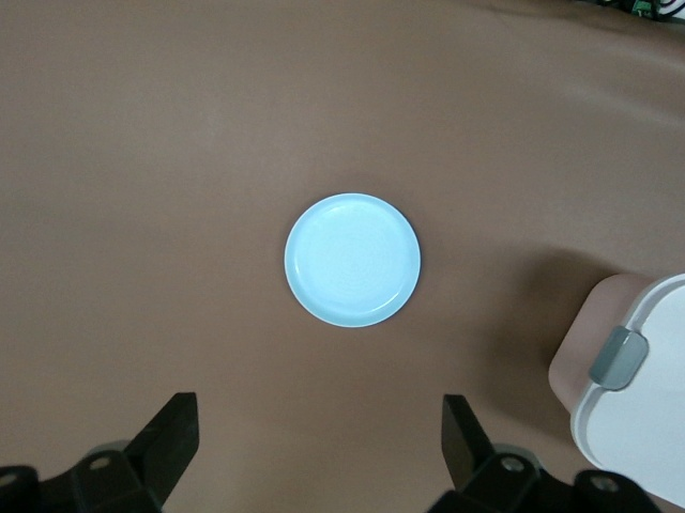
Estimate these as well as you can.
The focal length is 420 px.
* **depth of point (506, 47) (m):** 0.537
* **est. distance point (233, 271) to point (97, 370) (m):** 0.272
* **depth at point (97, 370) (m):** 0.637
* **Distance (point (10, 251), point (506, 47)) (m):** 0.767
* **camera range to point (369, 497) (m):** 0.638
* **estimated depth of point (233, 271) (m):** 0.601
